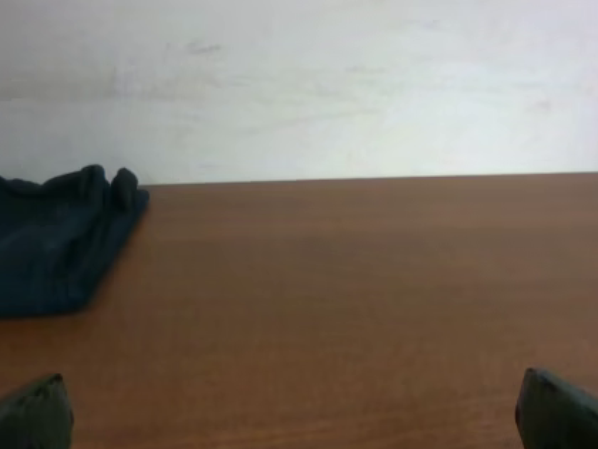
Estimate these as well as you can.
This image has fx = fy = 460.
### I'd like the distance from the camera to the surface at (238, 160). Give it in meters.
about 0.632 meters

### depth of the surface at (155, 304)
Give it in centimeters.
about 40.7 centimeters

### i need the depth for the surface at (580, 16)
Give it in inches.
about 23.1 inches

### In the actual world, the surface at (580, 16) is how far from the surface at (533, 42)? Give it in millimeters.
about 64 millimeters

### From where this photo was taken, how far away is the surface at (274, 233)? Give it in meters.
about 0.521 meters

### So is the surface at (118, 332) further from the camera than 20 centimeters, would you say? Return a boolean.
true

